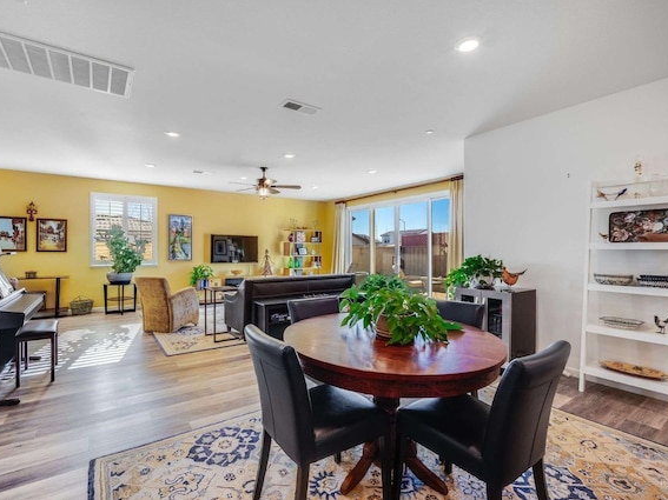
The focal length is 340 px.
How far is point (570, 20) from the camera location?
2.03 meters

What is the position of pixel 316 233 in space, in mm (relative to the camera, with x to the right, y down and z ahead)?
(-505, -463, 9379)

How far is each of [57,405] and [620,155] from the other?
5.20m

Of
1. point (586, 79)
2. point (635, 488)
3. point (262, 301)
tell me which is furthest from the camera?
point (262, 301)

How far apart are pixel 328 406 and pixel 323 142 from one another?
340 cm

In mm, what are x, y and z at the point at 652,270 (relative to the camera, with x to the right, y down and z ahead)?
(2674, 167, 2936)

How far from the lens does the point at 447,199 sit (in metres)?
6.79

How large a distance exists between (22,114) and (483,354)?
15.0 ft

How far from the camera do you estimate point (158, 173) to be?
5.92 meters

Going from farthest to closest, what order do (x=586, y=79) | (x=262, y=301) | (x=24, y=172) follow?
1. (x=24, y=172)
2. (x=262, y=301)
3. (x=586, y=79)

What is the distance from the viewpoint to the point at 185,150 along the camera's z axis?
4544 mm

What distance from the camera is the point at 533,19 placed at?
6.57 ft

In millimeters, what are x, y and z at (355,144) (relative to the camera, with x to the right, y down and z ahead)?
(268, -1377, 4396)

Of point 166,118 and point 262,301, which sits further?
point 262,301

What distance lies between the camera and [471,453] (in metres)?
1.40

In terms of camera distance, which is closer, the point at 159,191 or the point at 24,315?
the point at 24,315

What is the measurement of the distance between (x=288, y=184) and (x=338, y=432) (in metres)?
5.99

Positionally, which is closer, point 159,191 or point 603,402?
point 603,402

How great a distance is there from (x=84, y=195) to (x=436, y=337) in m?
7.11

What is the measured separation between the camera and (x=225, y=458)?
2.04 meters

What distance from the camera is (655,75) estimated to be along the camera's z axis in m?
2.77

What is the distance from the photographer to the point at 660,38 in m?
2.26

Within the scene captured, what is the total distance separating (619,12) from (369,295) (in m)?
2.15
